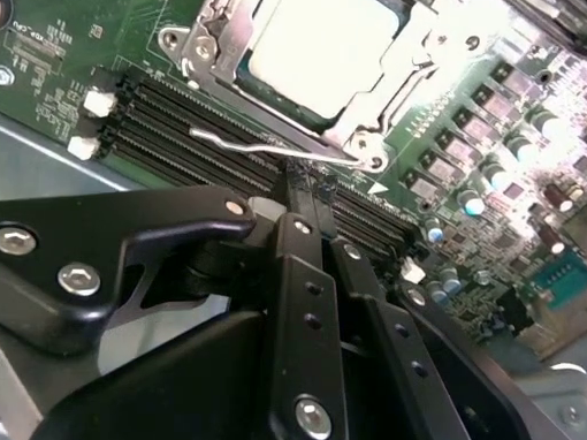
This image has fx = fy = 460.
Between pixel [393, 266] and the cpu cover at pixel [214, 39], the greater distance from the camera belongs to pixel [393, 266].
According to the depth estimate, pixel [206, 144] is 19 centimeters from the camera.
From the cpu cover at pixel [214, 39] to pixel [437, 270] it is 15 centimeters.
